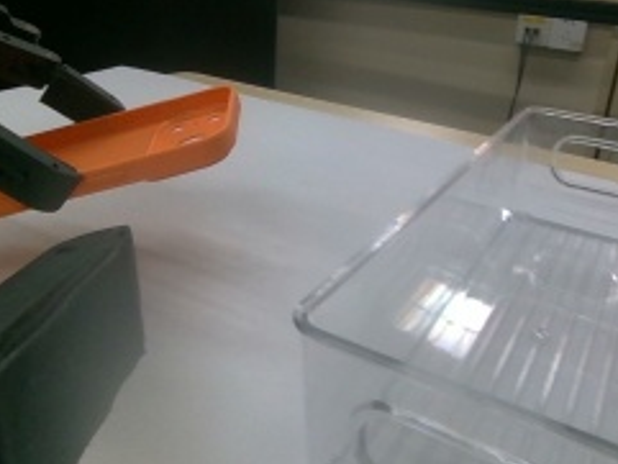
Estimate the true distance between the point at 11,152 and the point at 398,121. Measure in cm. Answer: My estimate is 44cm.
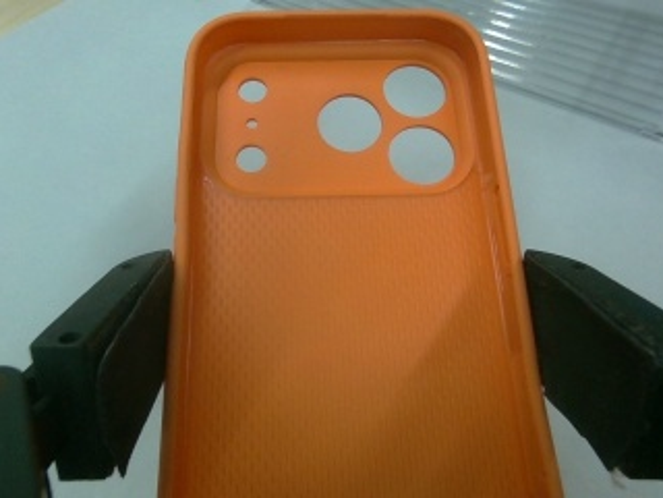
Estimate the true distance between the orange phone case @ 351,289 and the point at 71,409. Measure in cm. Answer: My estimate is 5cm.
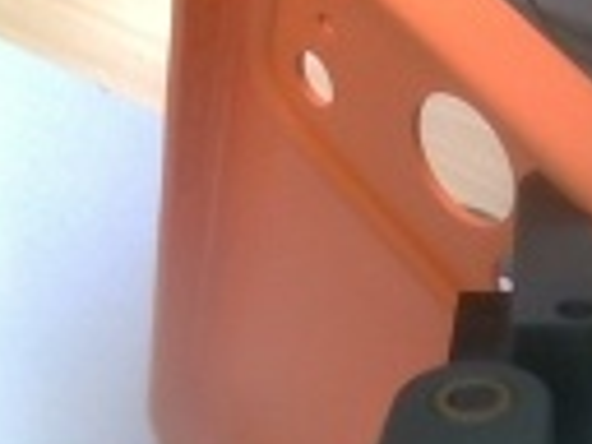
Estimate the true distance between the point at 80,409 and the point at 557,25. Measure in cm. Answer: My estimate is 141cm.
